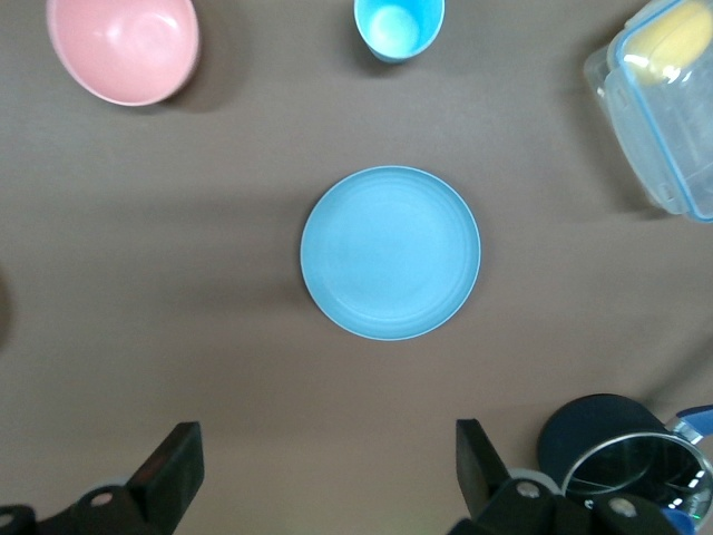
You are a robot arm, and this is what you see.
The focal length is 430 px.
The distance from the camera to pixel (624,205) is 48.3 centimetres.
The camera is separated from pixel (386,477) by 58.2 centimetres.
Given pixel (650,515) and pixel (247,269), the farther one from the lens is pixel (247,269).
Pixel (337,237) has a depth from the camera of 49.5 centimetres.
